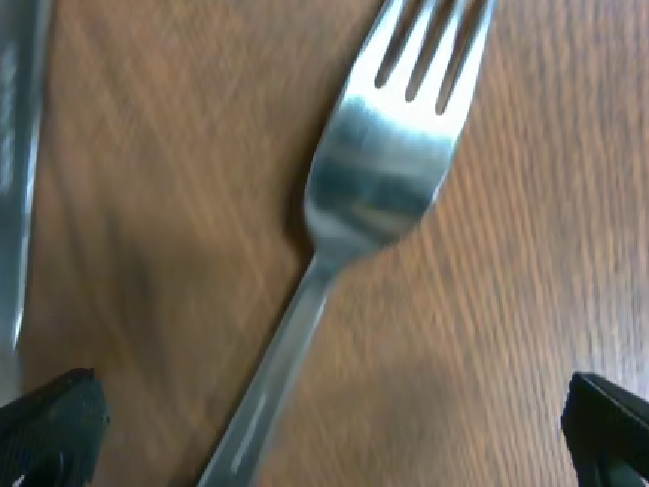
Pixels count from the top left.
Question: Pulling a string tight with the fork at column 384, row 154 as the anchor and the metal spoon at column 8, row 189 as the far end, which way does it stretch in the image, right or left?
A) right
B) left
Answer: B

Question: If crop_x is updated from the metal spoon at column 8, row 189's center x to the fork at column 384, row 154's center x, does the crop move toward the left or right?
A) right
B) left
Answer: A

